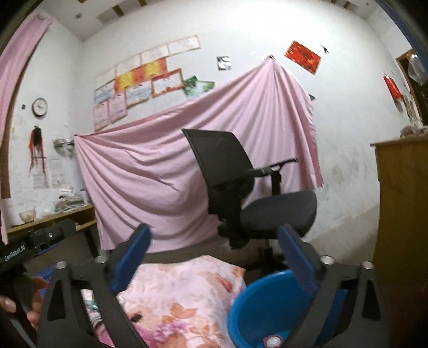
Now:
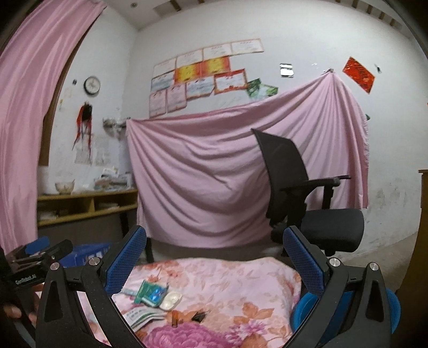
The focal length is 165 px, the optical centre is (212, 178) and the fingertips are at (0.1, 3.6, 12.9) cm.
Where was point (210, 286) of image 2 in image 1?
[149, 289]
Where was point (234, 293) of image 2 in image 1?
[166, 294]
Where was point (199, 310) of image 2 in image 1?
[136, 312]
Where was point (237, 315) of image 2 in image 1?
[165, 315]
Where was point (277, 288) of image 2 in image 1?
[204, 287]
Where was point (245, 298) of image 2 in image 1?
[174, 299]
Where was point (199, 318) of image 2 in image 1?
[135, 319]
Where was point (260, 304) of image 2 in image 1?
[186, 304]
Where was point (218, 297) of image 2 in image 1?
[154, 299]
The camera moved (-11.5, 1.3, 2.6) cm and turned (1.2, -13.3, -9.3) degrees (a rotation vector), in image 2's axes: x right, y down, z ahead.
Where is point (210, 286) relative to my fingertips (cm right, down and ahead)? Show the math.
Match in image 1: (149, 289)
Lens distortion: too large to triangulate
Depth ≈ 30.7 cm
Right of the camera ≈ -0.4 cm
Down from the camera ≈ 23.7 cm
From the fingertips = (right, down, depth) - fingertips = (-0.4, 23.7, 30.7) - (0.1, 3.6, 12.9) = (-0.5, 20.1, 17.8) cm
Would the fingertips close on that exact spot? no
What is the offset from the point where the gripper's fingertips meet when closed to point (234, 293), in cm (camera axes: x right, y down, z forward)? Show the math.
Match in image 1: (166, 294)
Lens distortion: too large to triangulate
Depth ≈ 26.8 cm
Right of the camera ≈ 4.3 cm
Down from the camera ≈ 22.8 cm
From the fingertips = (right, down, depth) - fingertips = (4.3, 22.8, 26.8) - (0.1, 3.6, 12.9) = (4.2, 19.2, 13.9) cm
Would the fingertips close on that exact spot? no
